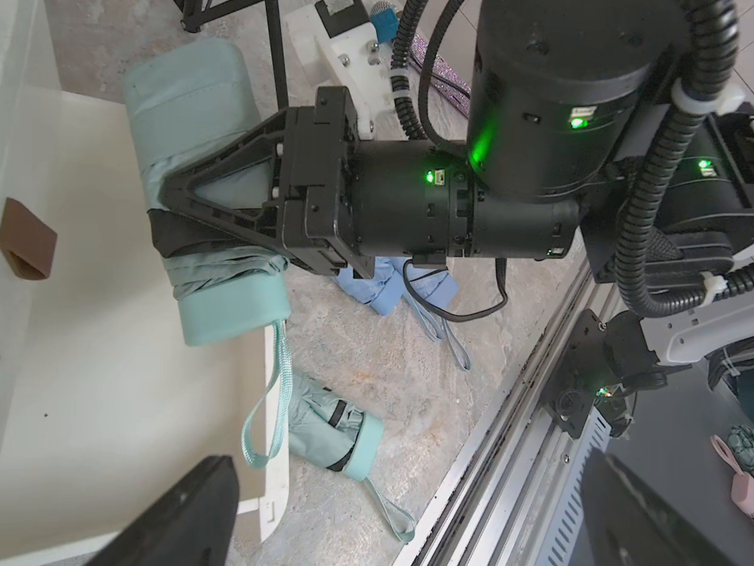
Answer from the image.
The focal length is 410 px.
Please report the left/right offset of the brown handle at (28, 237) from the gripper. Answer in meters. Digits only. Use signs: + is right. -0.169
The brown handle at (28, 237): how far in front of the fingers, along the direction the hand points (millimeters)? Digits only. 99
